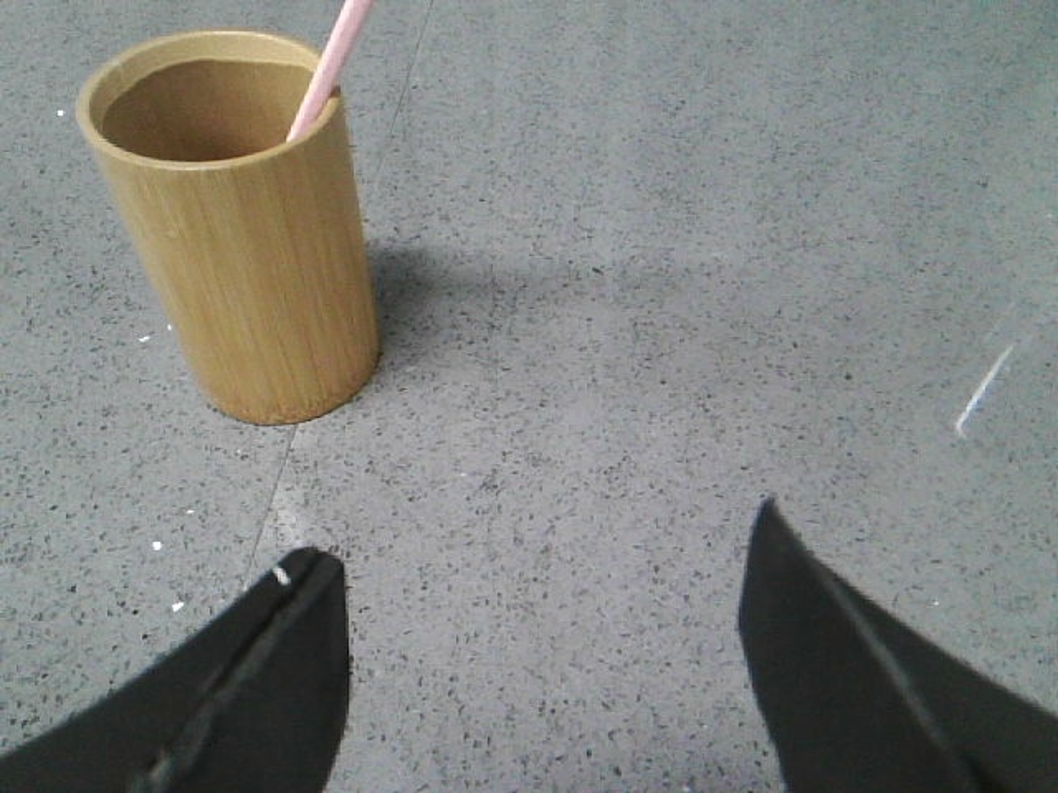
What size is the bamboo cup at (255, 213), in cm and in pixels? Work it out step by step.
True size: about 15.0 cm
Edge pixels: (176, 34), (341, 404)
Size in the image = sqrt((341 - 176)^2 + (404 - 34)^2) = 405 px
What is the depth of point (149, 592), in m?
0.295
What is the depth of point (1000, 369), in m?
0.372
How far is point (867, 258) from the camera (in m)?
0.417
